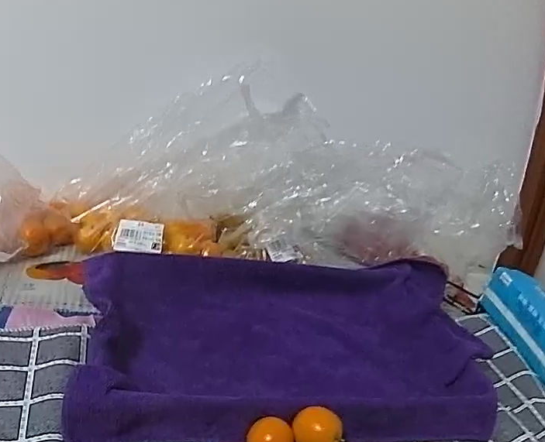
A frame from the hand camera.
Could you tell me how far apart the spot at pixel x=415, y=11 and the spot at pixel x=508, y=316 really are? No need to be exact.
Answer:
~42 centimetres
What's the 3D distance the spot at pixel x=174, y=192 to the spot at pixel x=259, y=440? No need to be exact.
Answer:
~32 centimetres
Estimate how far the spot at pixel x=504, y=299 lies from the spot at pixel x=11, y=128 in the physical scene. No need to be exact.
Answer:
~63 centimetres
